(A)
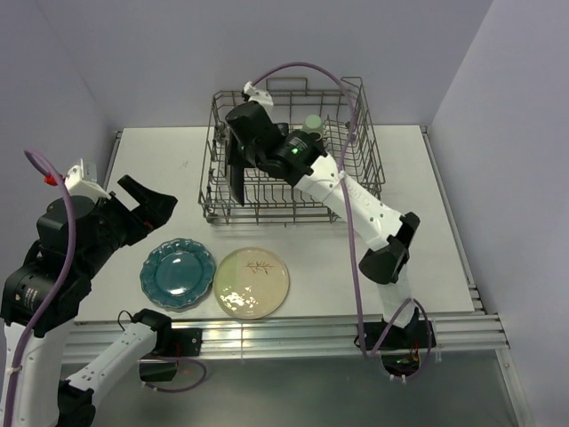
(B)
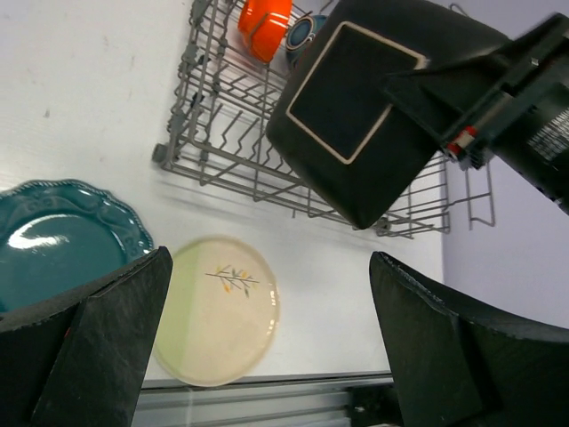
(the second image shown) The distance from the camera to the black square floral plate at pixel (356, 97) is 29.8 cm.
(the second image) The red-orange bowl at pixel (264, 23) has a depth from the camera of 52.6 cm.
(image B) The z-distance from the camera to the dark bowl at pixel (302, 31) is 57.6 cm.
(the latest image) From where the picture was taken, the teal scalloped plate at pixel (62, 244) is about 40.5 cm away.
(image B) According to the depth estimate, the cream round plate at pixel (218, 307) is 50.8 cm from the camera.
